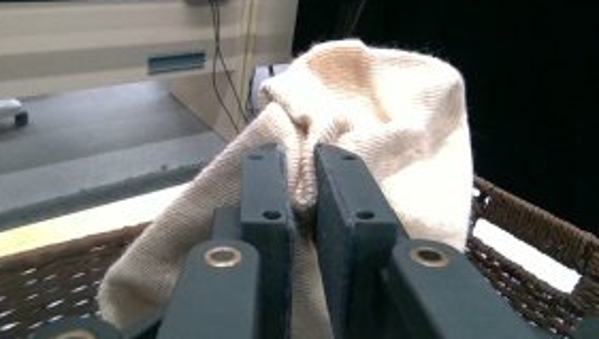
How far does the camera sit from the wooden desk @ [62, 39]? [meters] about 1.277 meters
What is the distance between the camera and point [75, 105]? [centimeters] about 198.1 centimeters
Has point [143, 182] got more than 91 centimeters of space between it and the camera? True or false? true
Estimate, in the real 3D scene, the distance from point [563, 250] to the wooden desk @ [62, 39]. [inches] about 53.2 inches
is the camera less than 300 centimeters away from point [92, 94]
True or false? true
